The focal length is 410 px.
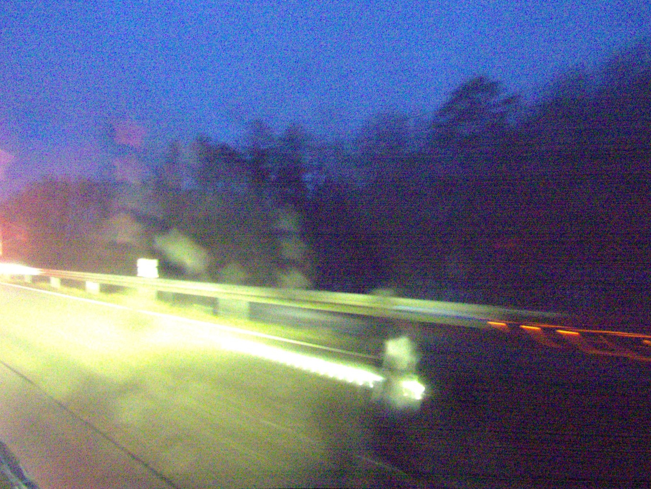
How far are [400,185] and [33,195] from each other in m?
74.2

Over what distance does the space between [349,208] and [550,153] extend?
62.9ft

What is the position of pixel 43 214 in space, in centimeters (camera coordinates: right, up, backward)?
(-5040, 512, -7141)

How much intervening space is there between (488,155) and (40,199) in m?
77.3

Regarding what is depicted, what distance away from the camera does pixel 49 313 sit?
9772 mm

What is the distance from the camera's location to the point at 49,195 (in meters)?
76.6

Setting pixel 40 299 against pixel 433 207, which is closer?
pixel 40 299

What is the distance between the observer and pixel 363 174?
35327 mm

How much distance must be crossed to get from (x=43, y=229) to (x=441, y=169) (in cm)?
6968

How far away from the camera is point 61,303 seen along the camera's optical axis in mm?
11626

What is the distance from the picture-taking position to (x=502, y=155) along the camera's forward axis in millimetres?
35645

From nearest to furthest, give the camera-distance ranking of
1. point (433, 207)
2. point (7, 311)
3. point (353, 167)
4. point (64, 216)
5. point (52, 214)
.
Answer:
point (7, 311) < point (353, 167) < point (433, 207) < point (52, 214) < point (64, 216)

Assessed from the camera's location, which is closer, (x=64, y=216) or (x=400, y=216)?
(x=400, y=216)

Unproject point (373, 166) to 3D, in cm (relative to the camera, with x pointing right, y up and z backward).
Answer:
(464, 730, -3923)

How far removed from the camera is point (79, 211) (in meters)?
75.8

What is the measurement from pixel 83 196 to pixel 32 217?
29.5 ft

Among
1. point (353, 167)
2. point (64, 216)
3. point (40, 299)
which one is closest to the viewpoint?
point (40, 299)

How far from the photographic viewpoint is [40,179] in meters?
74.1

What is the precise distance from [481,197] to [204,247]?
43503 millimetres

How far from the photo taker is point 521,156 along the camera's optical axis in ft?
106

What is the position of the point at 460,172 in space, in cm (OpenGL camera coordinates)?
(1398, 716, -4226)

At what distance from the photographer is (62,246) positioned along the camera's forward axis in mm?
74961

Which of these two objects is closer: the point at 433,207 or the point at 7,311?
the point at 7,311
